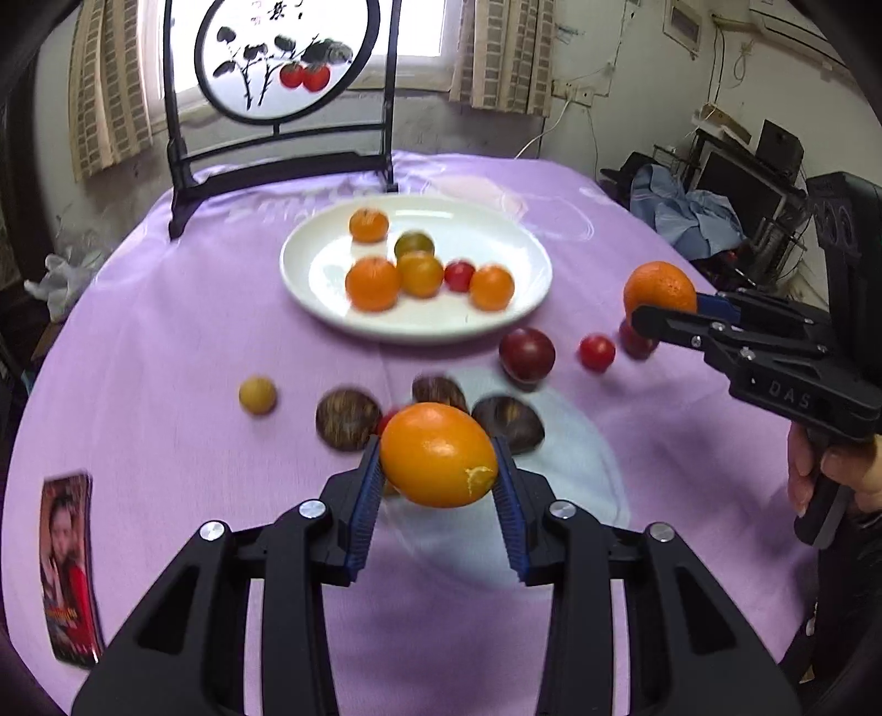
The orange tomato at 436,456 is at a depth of 94 millimetres.
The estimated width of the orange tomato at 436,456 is 35 millimetres.
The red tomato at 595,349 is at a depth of 252 millimetres.
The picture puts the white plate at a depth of 320 millimetres.
